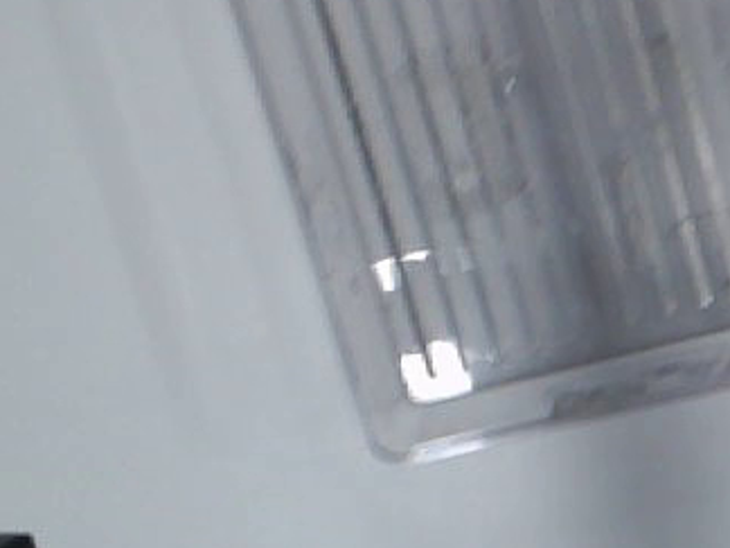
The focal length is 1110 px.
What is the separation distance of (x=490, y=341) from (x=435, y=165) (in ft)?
0.182

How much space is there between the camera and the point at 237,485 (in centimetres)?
34.9

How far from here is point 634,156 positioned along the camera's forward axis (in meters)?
0.326

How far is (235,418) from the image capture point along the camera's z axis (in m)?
0.348

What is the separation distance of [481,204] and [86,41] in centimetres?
12.6

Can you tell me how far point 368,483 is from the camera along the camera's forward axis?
0.344 m

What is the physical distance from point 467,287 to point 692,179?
75mm

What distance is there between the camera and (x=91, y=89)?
0.346 meters

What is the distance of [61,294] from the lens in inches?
13.87

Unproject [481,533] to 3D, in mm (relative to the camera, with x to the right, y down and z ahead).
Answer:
(36, 80, 340)

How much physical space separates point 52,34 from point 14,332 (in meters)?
0.090

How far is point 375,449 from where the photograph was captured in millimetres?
343

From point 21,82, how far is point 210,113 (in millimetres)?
57

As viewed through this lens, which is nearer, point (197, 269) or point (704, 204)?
point (704, 204)

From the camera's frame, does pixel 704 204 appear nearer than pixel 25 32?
Yes

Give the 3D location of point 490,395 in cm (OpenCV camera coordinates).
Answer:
(3.8, 3.7, 33.7)

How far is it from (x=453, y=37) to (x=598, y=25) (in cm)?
4.3

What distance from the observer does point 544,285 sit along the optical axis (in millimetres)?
332

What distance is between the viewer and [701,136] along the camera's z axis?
0.322m

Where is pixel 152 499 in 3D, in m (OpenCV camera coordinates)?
(-0.065, 0.070, 0.353)
